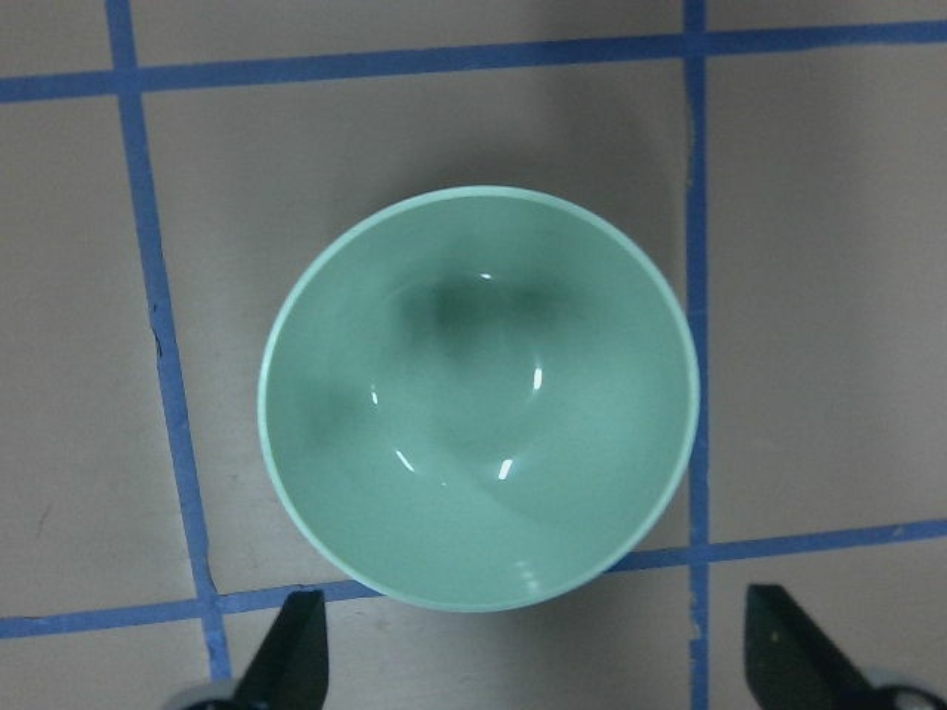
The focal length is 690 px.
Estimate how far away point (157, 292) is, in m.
0.302
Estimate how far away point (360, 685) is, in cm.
34.5
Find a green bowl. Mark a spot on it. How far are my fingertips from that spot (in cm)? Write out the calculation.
Where the fingertips would meet: at (530, 603), depth ≈ 16.0 cm
Green bowl: at (478, 380), depth ≈ 30.7 cm
Ahead = object depth - fingertip depth = 30.7 - 16.0 = 14.7 cm
Right of the fingertips ≈ -1.2 cm
Down from the fingertips ≈ -4.7 cm
Straight-line distance = √(ahead² + right² + down²) = √(14.7² + (-1.2)² + (-4.7)²) = 15.5 cm
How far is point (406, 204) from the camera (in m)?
0.226
